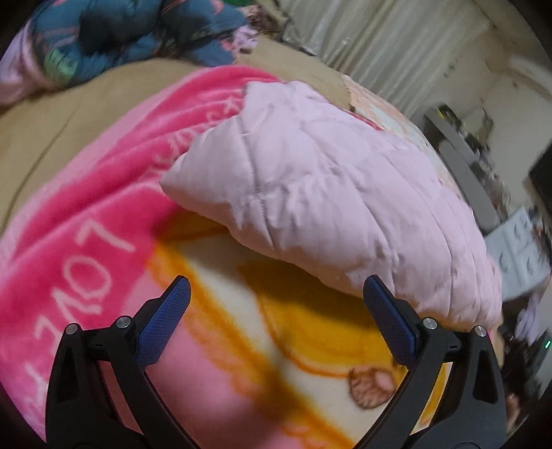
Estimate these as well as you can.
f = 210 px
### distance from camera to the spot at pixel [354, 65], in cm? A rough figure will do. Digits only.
184

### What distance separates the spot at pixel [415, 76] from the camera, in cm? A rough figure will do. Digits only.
170

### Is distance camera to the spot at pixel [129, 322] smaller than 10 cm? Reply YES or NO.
YES

